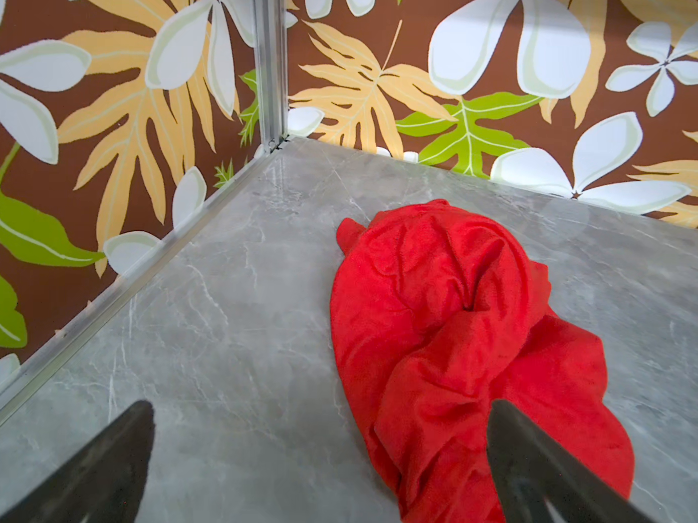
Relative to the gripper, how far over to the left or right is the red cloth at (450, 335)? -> I'd say 3.3 inches to the right.
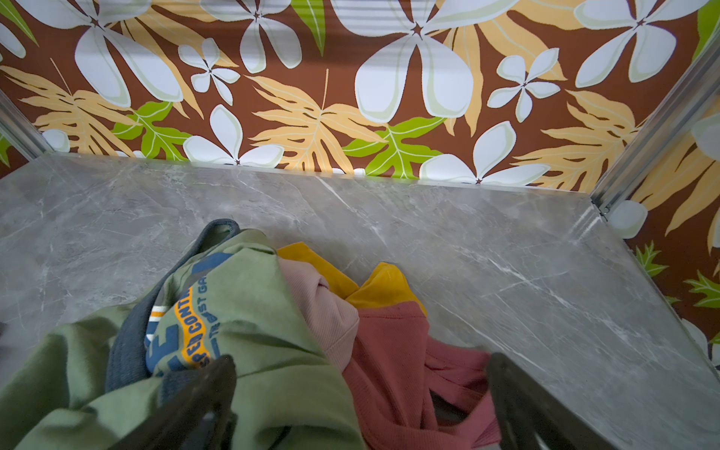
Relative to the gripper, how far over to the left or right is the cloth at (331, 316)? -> I'd say 0.8 inches to the left.
